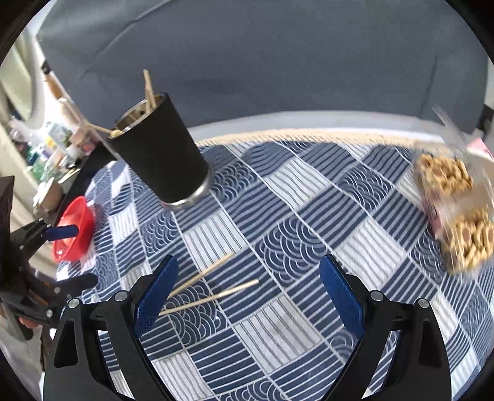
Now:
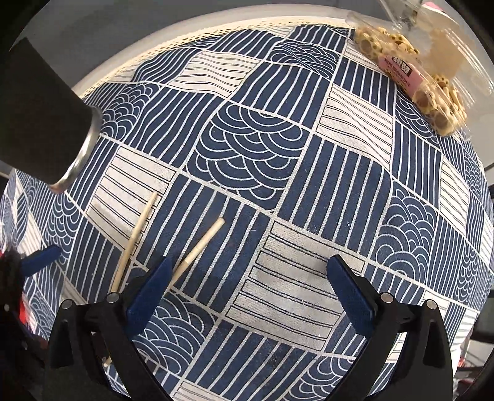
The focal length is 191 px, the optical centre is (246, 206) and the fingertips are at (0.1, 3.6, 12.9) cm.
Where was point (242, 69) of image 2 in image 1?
[313, 188]
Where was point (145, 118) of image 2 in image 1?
[241, 200]
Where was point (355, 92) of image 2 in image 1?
[385, 226]
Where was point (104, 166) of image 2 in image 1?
[207, 215]
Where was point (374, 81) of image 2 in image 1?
[409, 217]
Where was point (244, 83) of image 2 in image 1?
[310, 202]
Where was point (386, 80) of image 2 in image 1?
[420, 218]
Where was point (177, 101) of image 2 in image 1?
[264, 197]
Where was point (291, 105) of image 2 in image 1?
[330, 229]
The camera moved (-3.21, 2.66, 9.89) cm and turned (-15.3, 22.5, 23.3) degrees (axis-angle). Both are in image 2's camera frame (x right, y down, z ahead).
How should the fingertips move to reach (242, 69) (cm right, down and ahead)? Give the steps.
Same point in image 1: (313, 188)
Lens distortion: too large to triangulate
Estimated depth ≈ 15.1 cm
Right of the camera ≈ -0.4 cm
Down from the camera ≈ -13.3 cm
Offset = (right, down, depth) − fingertips = (-0.4, -13.3, 15.1) − (0.1, 3.6, 12.9) = (-0.5, -16.9, 2.2) cm
Is that point where the fingertips would close? no
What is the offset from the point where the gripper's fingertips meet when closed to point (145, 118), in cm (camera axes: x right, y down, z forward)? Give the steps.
Same point in image 1: (241, 200)
Lens distortion: too large to triangulate
Estimated depth ≈ 14.5 cm
Right of the camera ≈ -9.4 cm
Down from the camera ≈ -8.1 cm
Offset = (right, down, depth) − fingertips = (-9.4, -8.1, 14.5) − (0.1, 3.6, 12.9) = (-9.5, -11.7, 1.6) cm
Is that point where the fingertips would close? no
